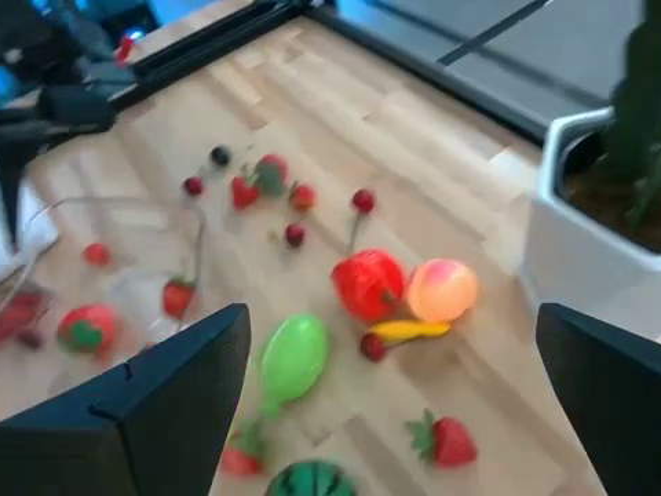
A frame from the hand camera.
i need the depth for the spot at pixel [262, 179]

499mm or so.

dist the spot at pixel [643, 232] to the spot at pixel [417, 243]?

The distance is about 206mm.

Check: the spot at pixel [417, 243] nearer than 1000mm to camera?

yes

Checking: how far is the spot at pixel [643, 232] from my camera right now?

I'd estimate 253mm.

